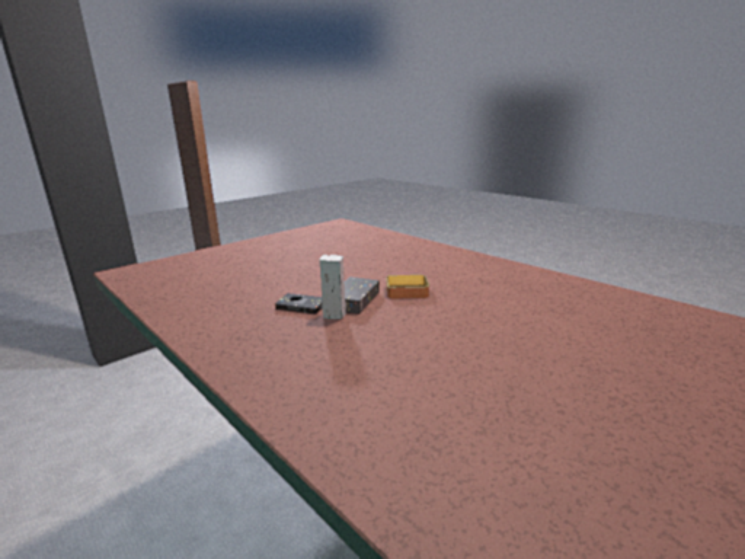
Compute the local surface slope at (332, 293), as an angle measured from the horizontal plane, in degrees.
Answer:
90 degrees.
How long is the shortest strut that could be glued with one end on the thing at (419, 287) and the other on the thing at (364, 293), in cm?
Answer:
1.2 centimeters.
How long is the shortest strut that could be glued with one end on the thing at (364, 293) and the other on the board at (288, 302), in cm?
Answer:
1.0 centimeters.
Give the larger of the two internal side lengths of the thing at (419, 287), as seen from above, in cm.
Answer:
6.6 centimeters.
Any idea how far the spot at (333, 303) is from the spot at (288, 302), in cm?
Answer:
8.6 centimeters.
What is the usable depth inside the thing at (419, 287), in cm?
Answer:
1.8 centimeters.
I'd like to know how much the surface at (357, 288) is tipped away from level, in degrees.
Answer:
1 degree.
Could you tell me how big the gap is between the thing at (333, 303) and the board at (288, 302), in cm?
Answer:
1.2 centimeters.
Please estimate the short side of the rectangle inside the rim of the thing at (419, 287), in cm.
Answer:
5.5 centimeters.
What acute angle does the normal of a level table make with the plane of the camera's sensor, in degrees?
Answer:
21 degrees.
